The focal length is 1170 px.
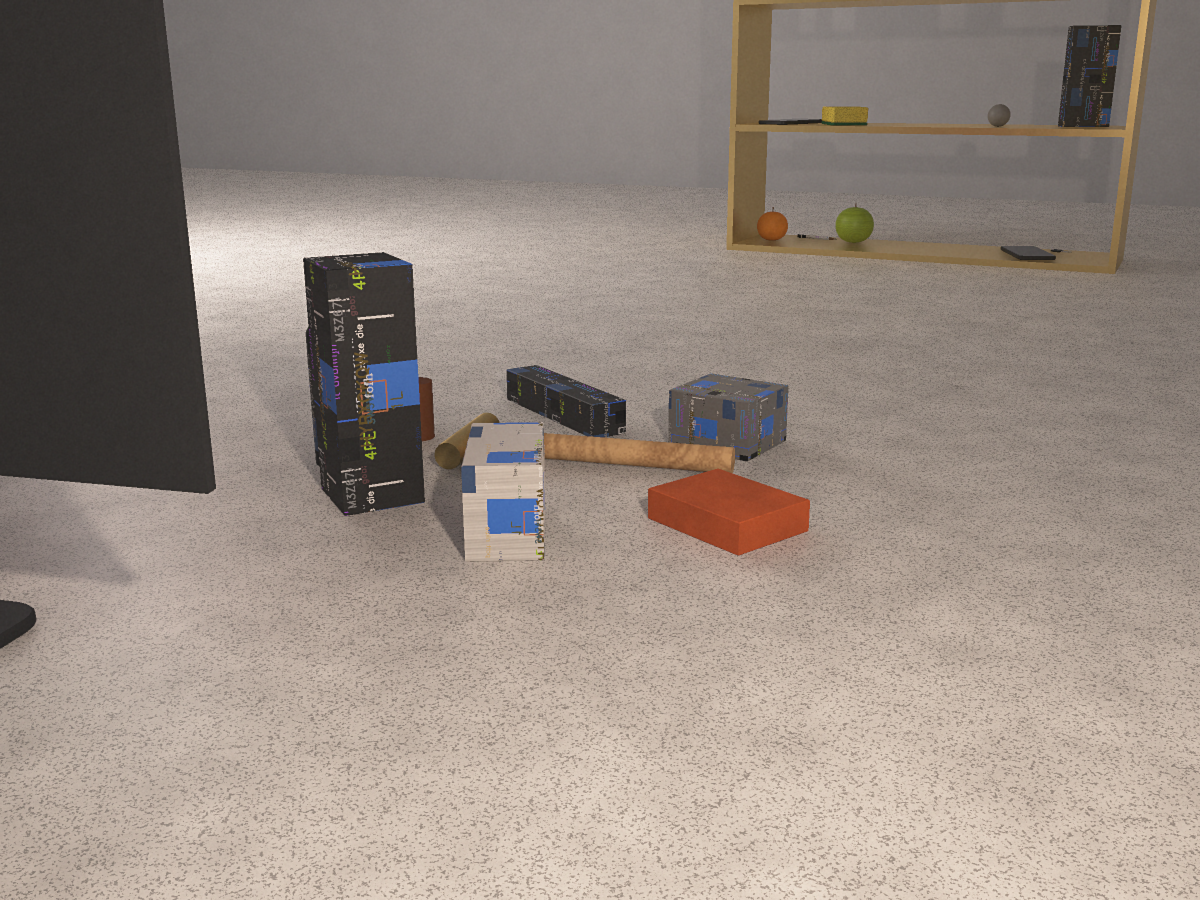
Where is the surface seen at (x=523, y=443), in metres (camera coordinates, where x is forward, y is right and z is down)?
(0.935, -0.061, -0.005)

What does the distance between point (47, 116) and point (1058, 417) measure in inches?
41.27

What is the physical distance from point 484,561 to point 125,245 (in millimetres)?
385

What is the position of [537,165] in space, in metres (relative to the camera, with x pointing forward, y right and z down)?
(4.309, -0.230, -1.047)

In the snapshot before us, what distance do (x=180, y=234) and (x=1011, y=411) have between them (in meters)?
0.977

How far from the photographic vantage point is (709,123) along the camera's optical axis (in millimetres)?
3967

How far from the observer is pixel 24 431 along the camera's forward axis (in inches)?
26.06

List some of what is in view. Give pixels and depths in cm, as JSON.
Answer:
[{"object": "box", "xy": [729, 414], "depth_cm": 113.5}]

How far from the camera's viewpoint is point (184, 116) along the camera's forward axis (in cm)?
502.2

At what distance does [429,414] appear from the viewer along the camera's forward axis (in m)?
1.204

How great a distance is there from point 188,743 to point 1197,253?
2422 mm

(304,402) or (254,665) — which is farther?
(304,402)

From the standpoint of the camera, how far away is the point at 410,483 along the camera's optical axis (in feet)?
3.343

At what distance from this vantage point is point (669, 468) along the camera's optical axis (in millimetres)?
1113

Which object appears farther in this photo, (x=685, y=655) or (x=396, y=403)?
(x=396, y=403)

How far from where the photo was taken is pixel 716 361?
5.064ft

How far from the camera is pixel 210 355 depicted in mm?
1591
